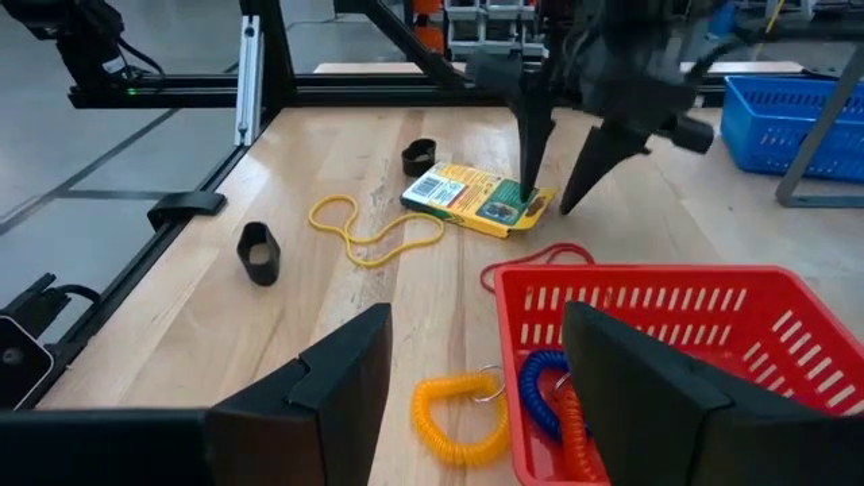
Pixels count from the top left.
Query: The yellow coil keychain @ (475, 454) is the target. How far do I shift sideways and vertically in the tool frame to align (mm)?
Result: 9 millimetres to the right; 110 millimetres down
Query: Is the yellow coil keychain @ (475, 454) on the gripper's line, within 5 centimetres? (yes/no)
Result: no
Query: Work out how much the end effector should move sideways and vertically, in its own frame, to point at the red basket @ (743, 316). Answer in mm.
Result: 157 millimetres to the right; 64 millimetres down
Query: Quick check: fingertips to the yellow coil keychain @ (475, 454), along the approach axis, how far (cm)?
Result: around 6 centimetres
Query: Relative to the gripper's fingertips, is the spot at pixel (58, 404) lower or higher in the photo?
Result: lower
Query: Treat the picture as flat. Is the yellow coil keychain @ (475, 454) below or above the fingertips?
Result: below
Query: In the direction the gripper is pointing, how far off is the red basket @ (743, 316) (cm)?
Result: around 11 centimetres
